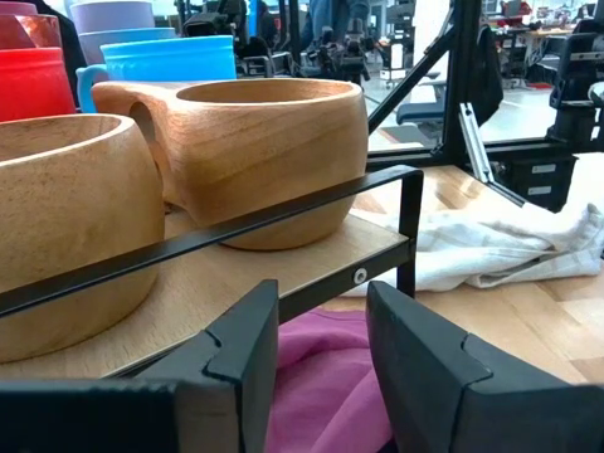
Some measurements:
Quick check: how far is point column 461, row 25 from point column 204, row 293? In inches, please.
27 in.
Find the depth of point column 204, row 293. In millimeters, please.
141 mm.
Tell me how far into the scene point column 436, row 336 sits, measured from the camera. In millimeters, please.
73 mm.
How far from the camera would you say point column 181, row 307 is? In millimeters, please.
134 mm.
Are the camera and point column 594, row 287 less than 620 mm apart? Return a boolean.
True
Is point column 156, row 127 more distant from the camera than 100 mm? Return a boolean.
True
